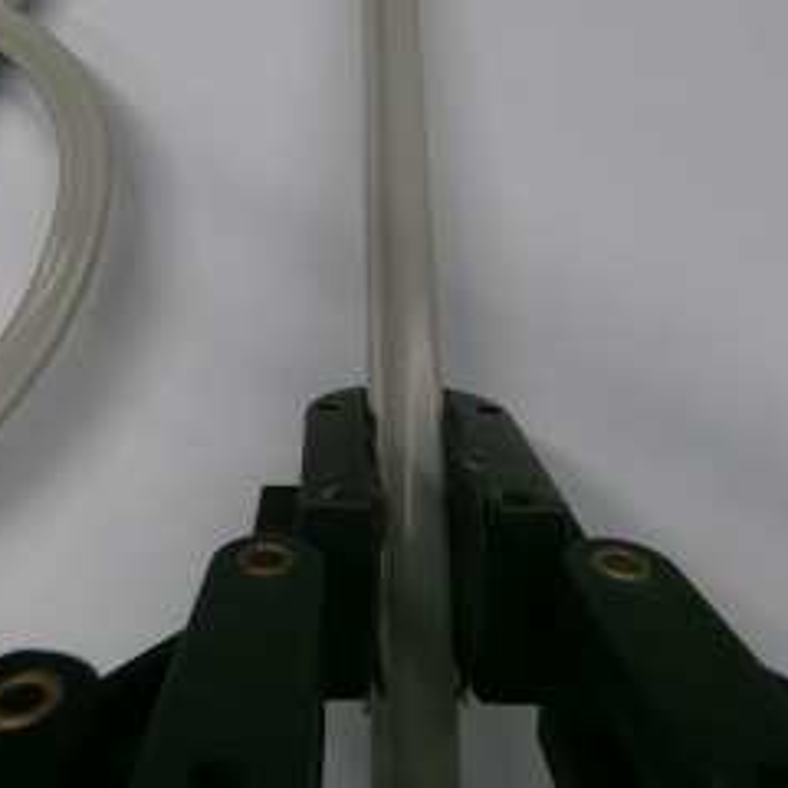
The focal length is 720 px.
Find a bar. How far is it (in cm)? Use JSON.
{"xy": [398, 198], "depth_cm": 13.2}
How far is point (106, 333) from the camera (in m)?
0.124
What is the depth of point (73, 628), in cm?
9.3
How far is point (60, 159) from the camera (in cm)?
14.0
